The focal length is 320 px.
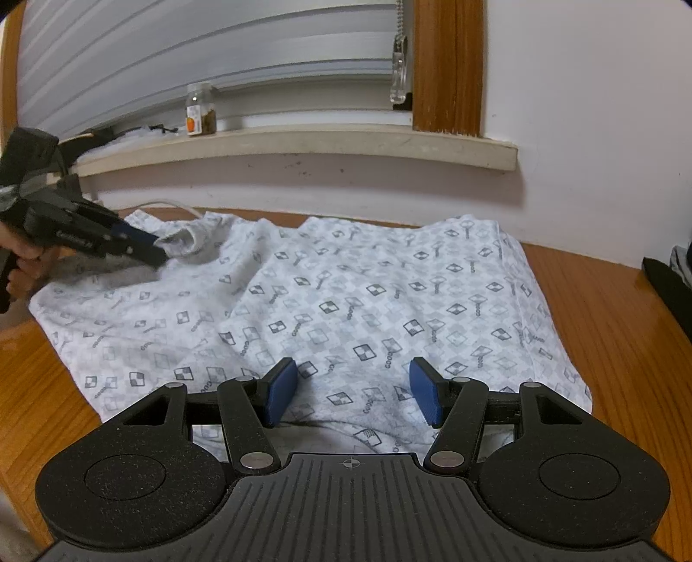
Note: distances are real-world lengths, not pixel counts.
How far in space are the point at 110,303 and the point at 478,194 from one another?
38.5cm

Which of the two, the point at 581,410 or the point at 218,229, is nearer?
the point at 581,410

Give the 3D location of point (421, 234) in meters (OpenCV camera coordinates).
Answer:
(0.053, -0.039, 0.251)

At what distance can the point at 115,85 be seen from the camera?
0.440 metres

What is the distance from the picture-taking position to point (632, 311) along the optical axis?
0.228 m

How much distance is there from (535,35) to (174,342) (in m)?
0.434

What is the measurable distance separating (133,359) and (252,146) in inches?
11.05

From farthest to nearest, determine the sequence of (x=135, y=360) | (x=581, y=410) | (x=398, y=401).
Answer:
(x=135, y=360) > (x=398, y=401) > (x=581, y=410)

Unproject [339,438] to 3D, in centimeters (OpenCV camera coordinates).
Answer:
(-0.6, 5.8, 11.4)

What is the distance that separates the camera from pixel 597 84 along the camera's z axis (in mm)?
230

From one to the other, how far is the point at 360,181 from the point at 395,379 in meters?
0.288

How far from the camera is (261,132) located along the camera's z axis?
335 mm

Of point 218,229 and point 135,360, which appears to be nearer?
point 135,360

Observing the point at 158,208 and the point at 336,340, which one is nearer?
the point at 336,340

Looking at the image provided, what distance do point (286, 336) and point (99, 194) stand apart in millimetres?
637

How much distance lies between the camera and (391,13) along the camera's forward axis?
1.017 ft

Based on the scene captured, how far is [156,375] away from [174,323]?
5.4 centimetres

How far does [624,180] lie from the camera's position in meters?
0.271

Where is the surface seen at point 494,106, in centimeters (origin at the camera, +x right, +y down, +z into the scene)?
(15.1, -19.1, 28.7)

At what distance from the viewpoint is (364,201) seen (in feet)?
1.271

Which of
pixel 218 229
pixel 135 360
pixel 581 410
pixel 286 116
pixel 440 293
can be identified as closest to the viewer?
pixel 581 410

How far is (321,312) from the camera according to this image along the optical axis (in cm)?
19.0

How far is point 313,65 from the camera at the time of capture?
0.370 metres
